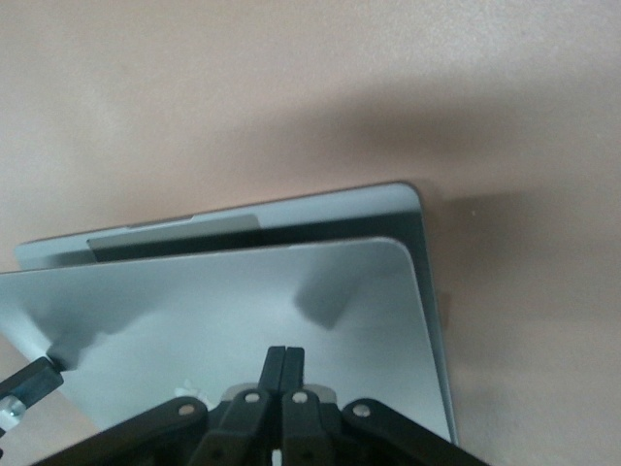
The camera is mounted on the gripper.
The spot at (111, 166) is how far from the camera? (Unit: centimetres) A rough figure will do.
23

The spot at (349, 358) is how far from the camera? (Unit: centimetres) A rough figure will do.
20

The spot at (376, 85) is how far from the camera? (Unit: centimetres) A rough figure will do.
17

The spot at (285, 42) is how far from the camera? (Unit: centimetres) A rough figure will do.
17

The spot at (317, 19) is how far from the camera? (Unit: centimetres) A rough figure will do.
16

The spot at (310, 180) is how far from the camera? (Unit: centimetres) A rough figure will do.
19

